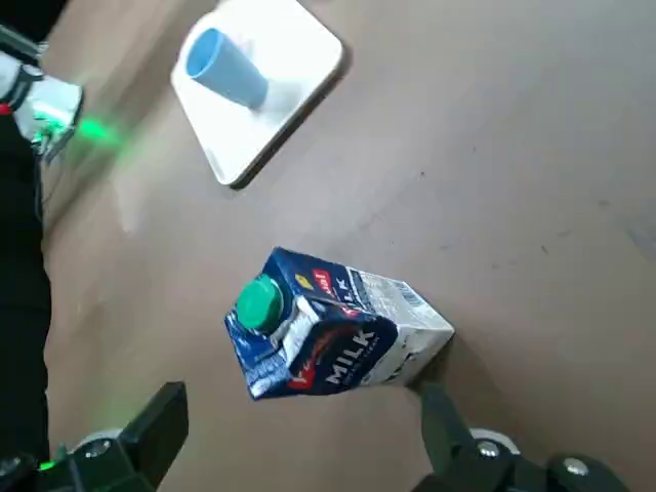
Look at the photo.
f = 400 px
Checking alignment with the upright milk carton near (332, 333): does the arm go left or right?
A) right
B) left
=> A
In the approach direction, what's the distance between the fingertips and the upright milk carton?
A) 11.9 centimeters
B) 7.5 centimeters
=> B
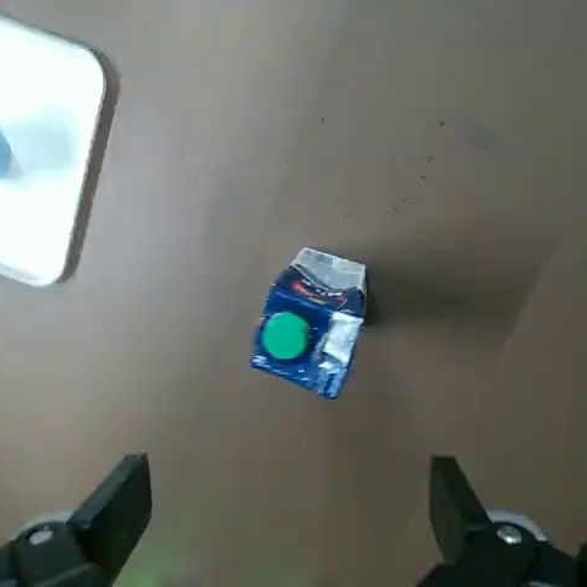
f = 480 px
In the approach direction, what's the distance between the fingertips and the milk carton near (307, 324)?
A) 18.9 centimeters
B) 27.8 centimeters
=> A
